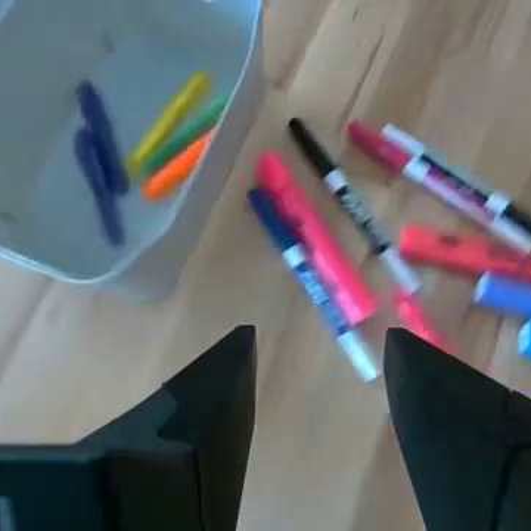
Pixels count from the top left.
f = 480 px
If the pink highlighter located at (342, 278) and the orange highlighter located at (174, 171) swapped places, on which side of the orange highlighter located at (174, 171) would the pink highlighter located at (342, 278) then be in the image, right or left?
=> left
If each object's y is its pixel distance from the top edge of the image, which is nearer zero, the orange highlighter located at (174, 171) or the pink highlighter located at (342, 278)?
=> the orange highlighter
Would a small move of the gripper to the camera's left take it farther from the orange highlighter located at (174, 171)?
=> no
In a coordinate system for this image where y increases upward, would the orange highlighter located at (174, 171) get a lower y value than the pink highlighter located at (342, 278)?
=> no
